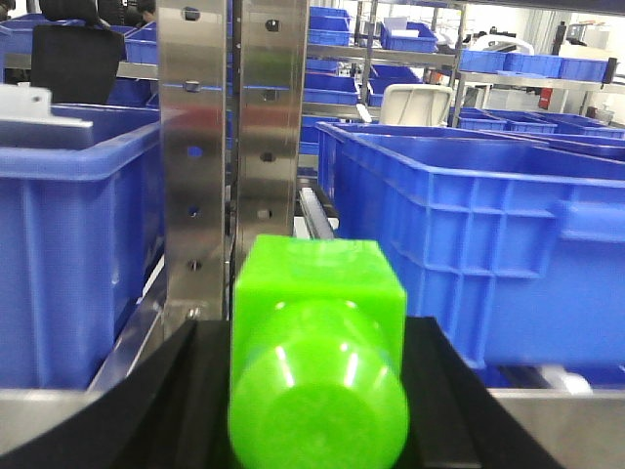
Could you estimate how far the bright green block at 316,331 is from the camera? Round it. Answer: 8 cm
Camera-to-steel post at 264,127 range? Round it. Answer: 36 cm
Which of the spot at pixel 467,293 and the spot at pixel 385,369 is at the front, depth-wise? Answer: The spot at pixel 385,369
